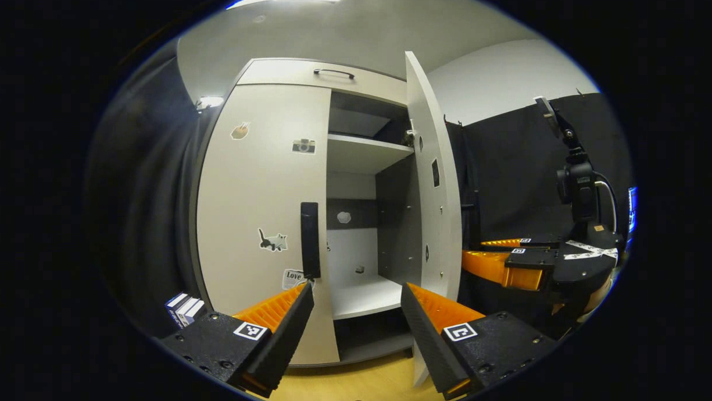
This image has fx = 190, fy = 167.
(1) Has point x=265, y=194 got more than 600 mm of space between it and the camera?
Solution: No
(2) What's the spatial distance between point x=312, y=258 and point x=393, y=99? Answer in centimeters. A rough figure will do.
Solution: Approximately 49 cm
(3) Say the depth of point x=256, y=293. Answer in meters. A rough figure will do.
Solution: Approximately 0.27 m
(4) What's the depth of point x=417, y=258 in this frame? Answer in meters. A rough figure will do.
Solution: Approximately 0.45 m
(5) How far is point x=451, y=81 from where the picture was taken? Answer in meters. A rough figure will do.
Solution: Approximately 1.28 m
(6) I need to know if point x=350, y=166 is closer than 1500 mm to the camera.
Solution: Yes
